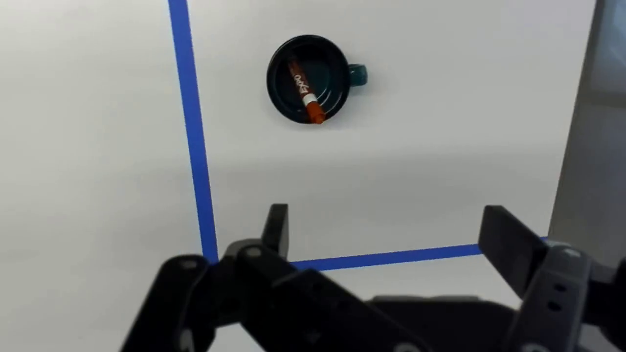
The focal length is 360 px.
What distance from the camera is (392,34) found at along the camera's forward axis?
51.6 centimetres

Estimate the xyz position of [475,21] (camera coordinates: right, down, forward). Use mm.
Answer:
(234, -229, 527)

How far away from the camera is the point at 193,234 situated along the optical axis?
1.890 ft

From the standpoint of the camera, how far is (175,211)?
55.8 cm

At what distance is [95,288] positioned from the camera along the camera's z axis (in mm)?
582

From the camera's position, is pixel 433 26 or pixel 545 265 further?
pixel 433 26

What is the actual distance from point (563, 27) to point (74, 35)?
0.694m

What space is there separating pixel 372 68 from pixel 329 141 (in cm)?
12.6

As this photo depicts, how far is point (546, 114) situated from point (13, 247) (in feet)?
2.834

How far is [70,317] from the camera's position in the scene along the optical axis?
0.593 m

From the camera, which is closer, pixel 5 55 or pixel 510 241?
pixel 510 241

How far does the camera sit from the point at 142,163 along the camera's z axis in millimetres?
526

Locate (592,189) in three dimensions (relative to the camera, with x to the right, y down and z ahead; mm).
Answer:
(949, 42, 1232)

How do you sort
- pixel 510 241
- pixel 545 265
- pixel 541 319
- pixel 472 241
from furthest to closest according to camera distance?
pixel 472 241 > pixel 510 241 > pixel 545 265 > pixel 541 319

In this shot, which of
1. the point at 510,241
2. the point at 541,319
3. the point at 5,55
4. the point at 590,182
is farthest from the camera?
the point at 590,182

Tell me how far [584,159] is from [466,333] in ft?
4.795

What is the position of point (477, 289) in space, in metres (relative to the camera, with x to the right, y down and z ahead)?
(0.318, 0.220, 0.703)

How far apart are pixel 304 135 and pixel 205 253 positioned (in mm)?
253

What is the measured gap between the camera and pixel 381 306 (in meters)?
0.096

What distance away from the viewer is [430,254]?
2.161ft

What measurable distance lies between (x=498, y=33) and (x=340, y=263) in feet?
1.456

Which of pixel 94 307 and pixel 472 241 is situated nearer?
pixel 94 307

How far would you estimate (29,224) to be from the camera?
1.744 feet
